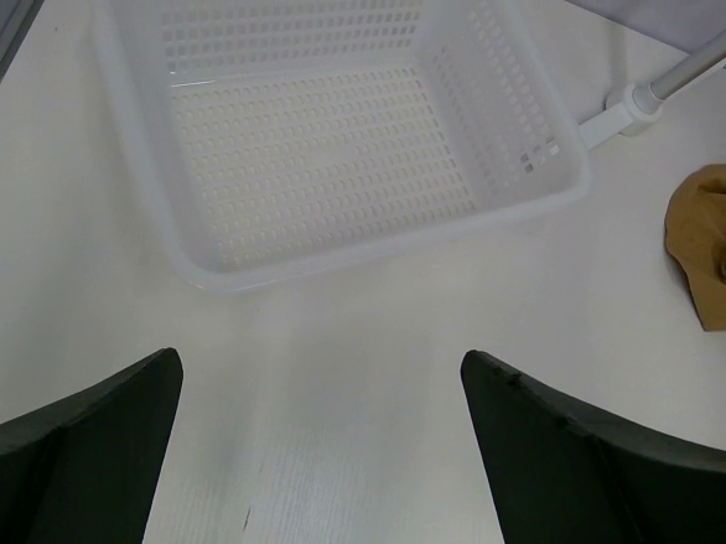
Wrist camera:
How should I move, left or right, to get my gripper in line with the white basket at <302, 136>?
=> left
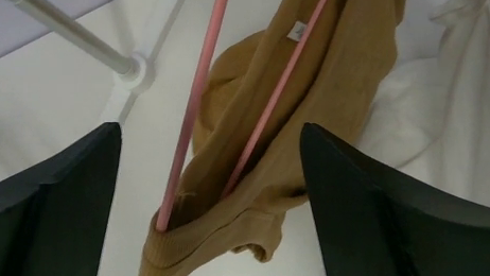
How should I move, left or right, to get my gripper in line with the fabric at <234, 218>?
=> right
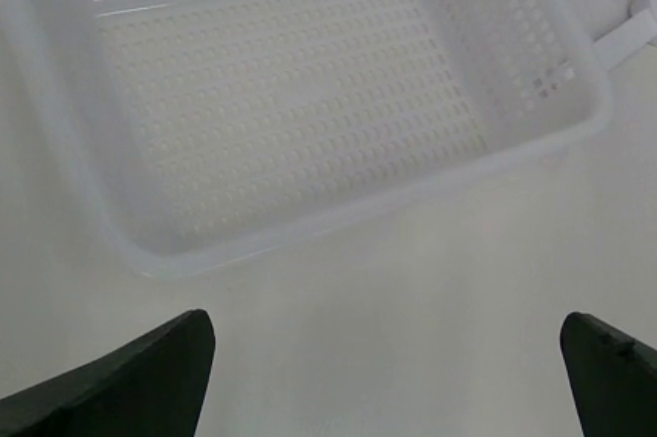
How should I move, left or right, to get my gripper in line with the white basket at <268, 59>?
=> left
